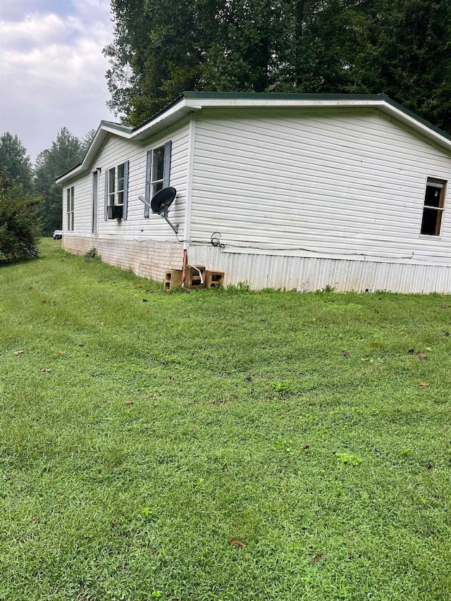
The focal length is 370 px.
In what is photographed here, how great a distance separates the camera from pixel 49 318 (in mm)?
5387

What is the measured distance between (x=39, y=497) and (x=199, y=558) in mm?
999

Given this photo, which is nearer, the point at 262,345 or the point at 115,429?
the point at 115,429

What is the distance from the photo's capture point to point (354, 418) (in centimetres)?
315

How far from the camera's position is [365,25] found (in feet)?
55.9

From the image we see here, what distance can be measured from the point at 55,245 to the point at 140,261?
1634 cm

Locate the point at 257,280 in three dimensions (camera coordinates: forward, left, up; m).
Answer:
(8.10, -0.70, 0.43)

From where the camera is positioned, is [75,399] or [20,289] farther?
[20,289]

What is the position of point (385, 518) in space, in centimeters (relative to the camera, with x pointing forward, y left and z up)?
(207, -90, -122)

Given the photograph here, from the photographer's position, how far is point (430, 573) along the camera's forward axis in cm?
173

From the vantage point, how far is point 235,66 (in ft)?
56.1

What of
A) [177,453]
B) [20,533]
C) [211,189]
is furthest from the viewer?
[211,189]

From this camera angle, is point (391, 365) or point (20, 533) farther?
point (391, 365)

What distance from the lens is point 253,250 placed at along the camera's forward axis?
7.98 meters

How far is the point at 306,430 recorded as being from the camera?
9.70 ft

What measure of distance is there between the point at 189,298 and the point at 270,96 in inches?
174

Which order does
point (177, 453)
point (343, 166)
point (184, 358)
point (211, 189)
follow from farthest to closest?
1. point (343, 166)
2. point (211, 189)
3. point (184, 358)
4. point (177, 453)

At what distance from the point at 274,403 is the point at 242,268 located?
481cm

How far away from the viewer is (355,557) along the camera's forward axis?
1807mm

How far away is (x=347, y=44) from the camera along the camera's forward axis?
1758 centimetres

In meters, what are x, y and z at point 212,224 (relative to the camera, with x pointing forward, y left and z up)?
(7.51, 0.26, 1.54)

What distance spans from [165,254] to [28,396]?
509 centimetres

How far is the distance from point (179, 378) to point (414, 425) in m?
2.18
